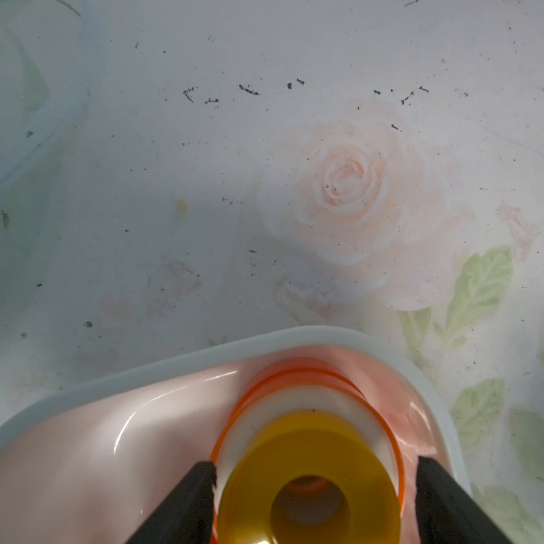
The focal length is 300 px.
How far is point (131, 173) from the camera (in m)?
0.152
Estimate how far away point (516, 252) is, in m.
0.170
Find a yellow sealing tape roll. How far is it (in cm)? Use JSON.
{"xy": [307, 443], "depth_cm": 8.8}
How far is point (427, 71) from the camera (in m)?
0.166
